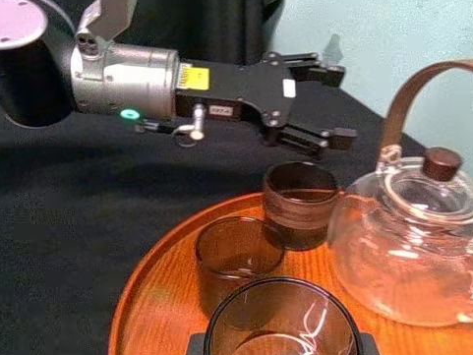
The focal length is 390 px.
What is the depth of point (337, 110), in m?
0.653
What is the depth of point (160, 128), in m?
0.366
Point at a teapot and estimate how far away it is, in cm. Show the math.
Position in the image: (421, 246)
Opposite edges: (424, 67), (451, 324)
Apparent span = sqrt((451 - 424)^2 + (324 - 67)^2) = 258 px
Actual span ≈ 18.6 cm
Distance = focal length * actual span / apparent span = 390 * 18.6 / 258 = 28.1 cm
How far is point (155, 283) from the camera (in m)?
0.326
